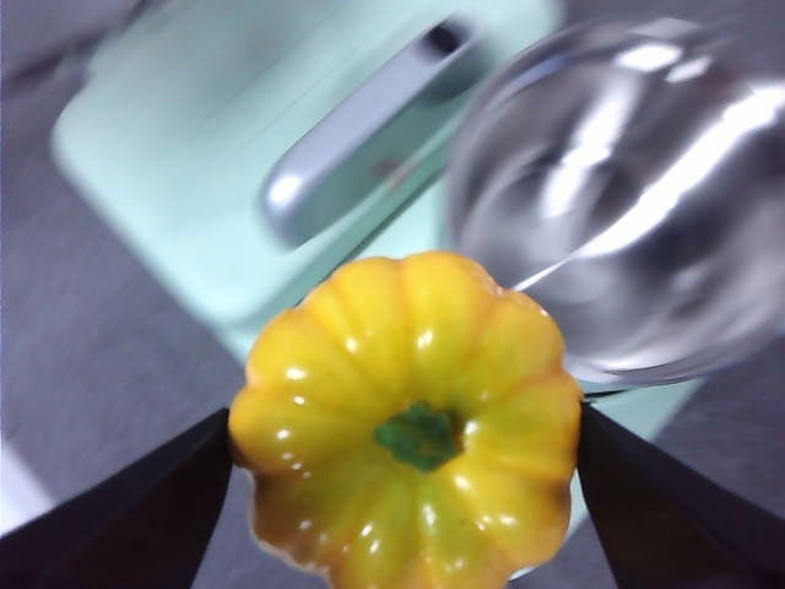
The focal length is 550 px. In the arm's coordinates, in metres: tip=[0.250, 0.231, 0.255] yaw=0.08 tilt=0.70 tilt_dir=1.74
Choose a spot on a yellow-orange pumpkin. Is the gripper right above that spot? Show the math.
Yellow-orange pumpkin: at (410, 417)
Going straight down, the gripper lands at: (406, 425)
Error right in the image: about 0.003 m
Error up in the image: about -0.001 m
Image right, in the arm's axes = (cos(yaw), sin(yaw)) = (cos(0.08), sin(0.08)) = (0.997, 0.080)
Image up, in the arm's axes = (-sin(yaw), cos(yaw)) = (-0.080, 0.997)
Move = error right * image right + error up * image up = 0.003 * (0.997, 0.080) + (-0.001) * (-0.080, 0.997) = (0.003, -0.001) m
Goal = tip + move = (0.250, 0.231) + (0.003, -0.001) = (0.253, 0.230) m
Distance to move = sqrt(0.003^2 + (-0.001)^2) = 0.003 m
Lined up (within 0.02 m)? 0.003 < 0.02, so yes
